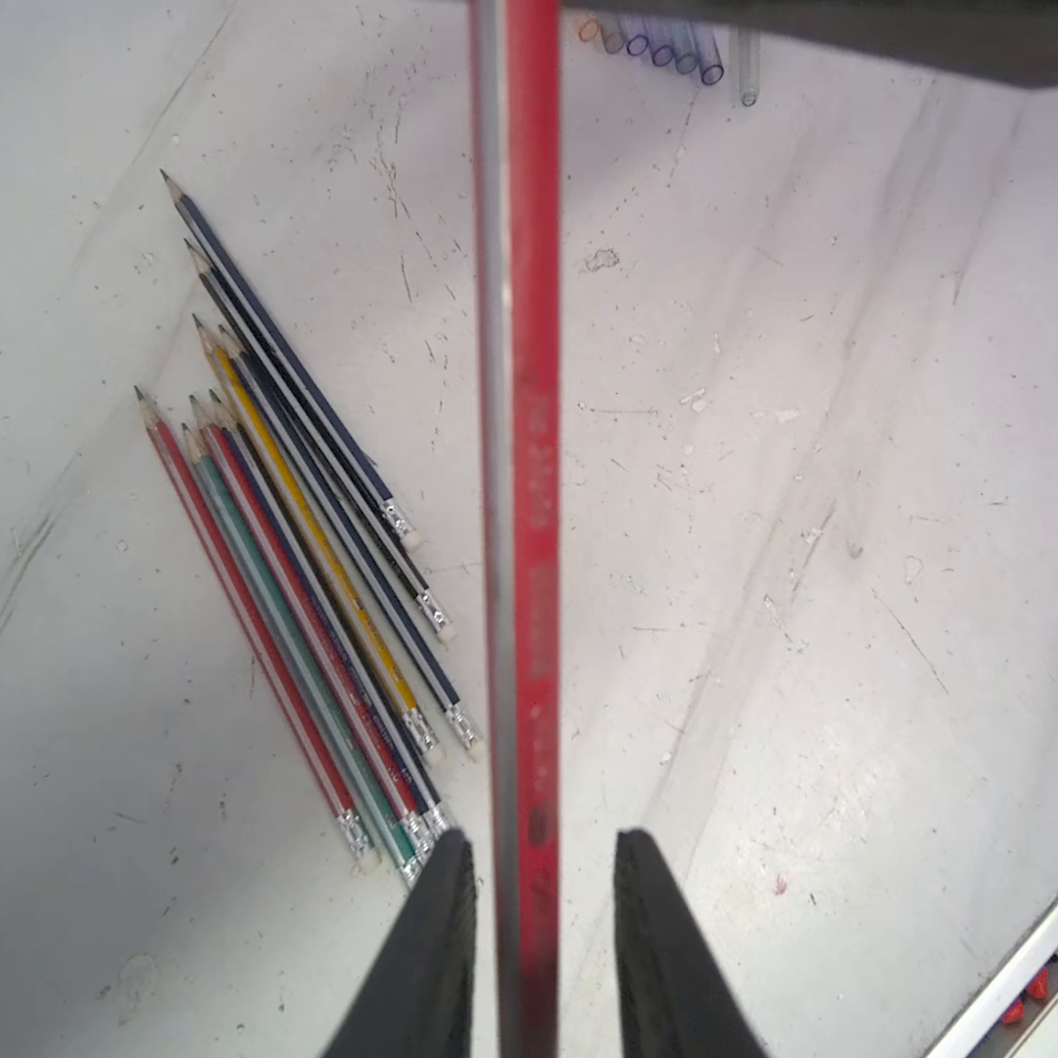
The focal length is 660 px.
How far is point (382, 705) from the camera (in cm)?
23.2
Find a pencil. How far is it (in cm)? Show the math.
Position in the image: (331, 786)
Opposite edges: (135, 390), (367, 857)
Size in pixels = √((367 − 135)² + (857 − 390)²) = 521 px
Actual size ≈ 18.4 cm
Depth = focal length × actual size ÷ size in pixels = 660 × 18.4 ÷ 521 = 23.3 cm
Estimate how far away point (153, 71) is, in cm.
29.4
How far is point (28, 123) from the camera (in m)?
0.284
